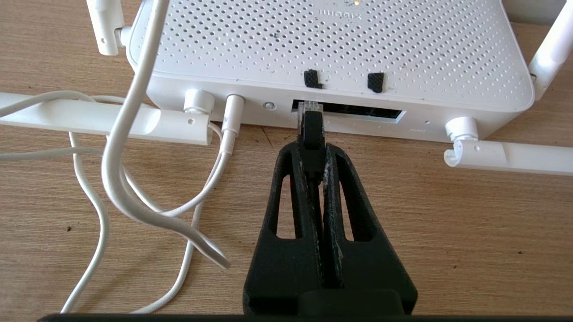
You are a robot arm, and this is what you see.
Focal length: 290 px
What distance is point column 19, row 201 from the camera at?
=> I'd estimate 13.8 centimeters.
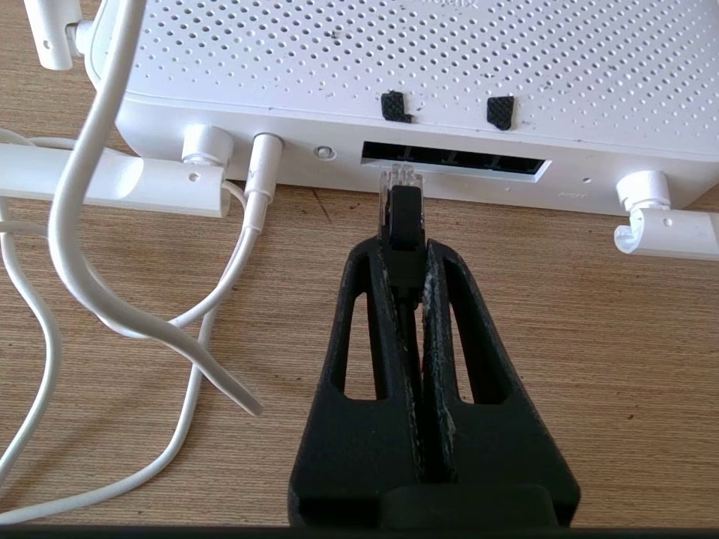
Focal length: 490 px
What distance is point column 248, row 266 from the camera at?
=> I'd estimate 15.4 centimeters.
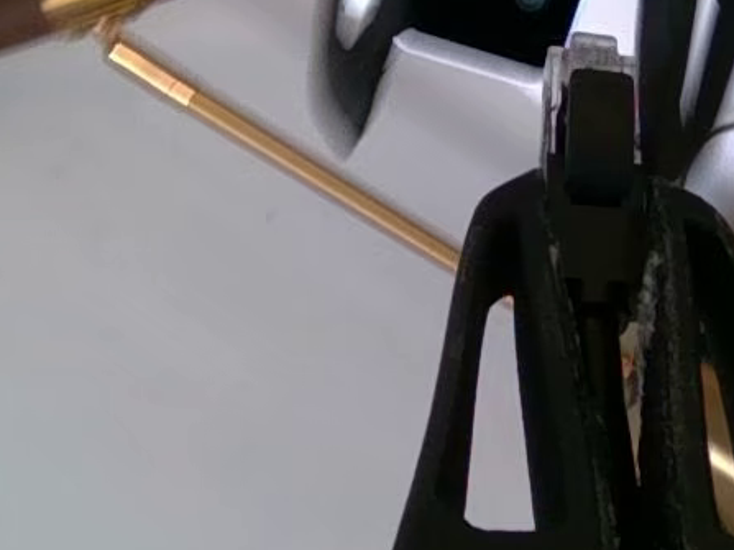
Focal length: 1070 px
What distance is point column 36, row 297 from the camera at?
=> I'd estimate 54.0 centimeters.
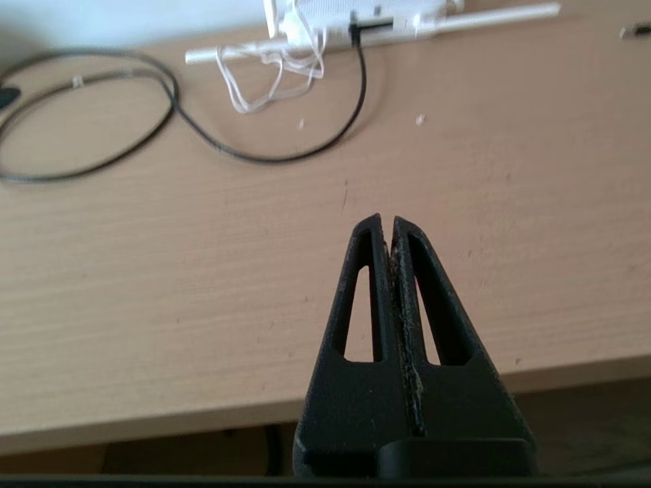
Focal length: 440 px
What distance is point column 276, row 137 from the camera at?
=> I'd estimate 46.1 centimeters.
